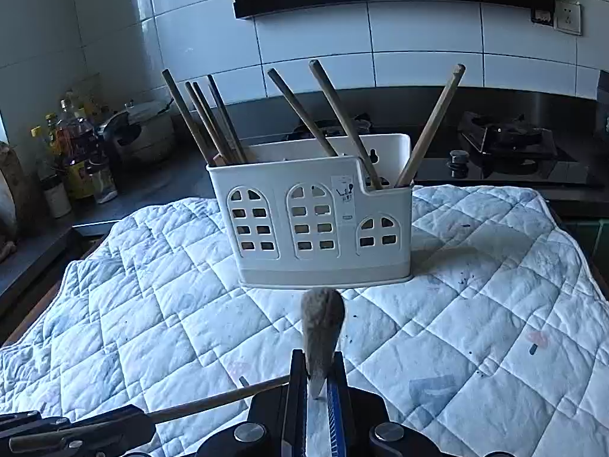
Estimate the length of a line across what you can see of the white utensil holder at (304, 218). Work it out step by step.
Real size ≈ 18.6 cm
Edge pixels: (224, 221), (411, 206)
Size in the image = √((411 - 224)² + (221 - 206)²) = 188 px
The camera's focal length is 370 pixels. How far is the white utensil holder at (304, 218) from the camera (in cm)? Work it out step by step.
Depth = focal length × real size / size in the image = 370 × 18.6 / 188 = 36.6 cm
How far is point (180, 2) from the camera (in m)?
0.858
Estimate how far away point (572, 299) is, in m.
0.312
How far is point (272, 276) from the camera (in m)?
0.397
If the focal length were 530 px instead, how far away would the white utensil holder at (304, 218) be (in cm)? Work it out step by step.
Depth = focal length × real size / size in the image = 530 × 18.6 / 188 = 52.4 cm
